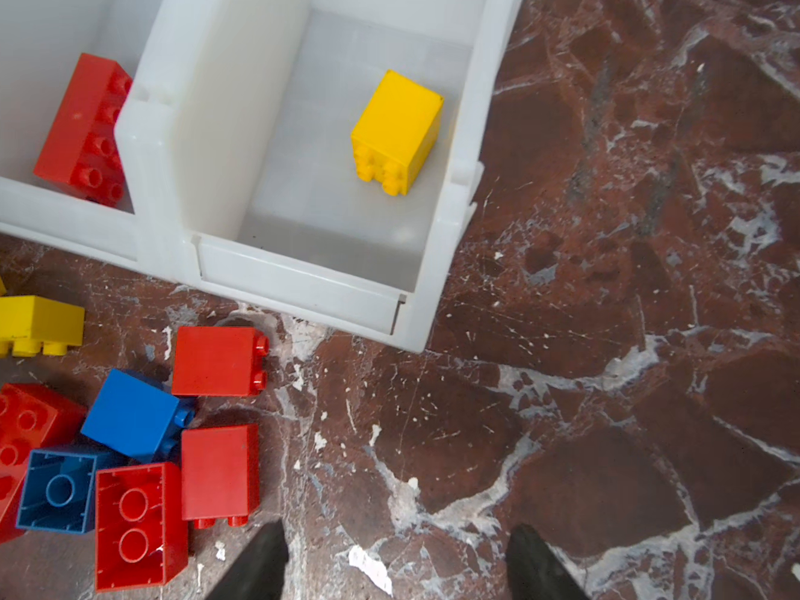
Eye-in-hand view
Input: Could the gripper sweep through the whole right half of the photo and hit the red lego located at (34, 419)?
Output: No
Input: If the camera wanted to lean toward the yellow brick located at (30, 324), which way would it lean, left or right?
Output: Left
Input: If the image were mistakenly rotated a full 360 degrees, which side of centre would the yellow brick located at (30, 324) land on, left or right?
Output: Left
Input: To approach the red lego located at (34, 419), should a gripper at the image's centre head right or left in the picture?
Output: Left
